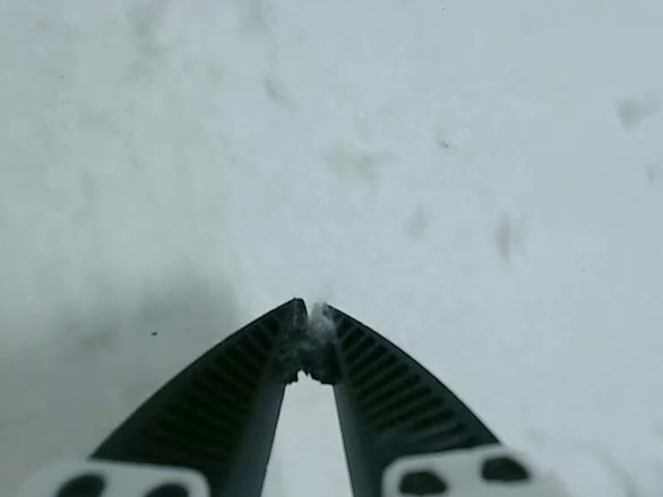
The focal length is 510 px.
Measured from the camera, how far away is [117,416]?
0.120 metres

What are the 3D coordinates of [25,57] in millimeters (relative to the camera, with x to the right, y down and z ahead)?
(-75, -47, 124)

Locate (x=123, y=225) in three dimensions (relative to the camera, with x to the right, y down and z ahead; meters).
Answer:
(-0.051, -0.006, 0.126)

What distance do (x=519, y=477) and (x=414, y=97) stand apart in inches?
4.55

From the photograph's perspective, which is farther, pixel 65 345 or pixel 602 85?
pixel 602 85

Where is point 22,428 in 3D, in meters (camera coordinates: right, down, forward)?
(-0.068, 0.039, 0.113)

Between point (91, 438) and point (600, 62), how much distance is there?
0.664 ft

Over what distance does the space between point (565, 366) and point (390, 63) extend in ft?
0.358

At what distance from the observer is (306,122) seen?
0.146 m

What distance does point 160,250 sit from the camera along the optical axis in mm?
128

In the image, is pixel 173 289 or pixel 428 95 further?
pixel 428 95

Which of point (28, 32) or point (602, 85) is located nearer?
point (28, 32)

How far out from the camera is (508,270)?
0.162 metres

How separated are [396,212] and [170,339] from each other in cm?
7.2

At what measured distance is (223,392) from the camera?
3.82 inches

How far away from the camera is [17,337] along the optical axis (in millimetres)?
116

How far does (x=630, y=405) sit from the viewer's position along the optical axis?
0.170m

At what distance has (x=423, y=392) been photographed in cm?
9.8

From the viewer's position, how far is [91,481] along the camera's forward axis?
7.4cm

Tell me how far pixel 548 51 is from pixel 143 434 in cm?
17.5

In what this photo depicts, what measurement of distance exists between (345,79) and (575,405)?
12.3 cm
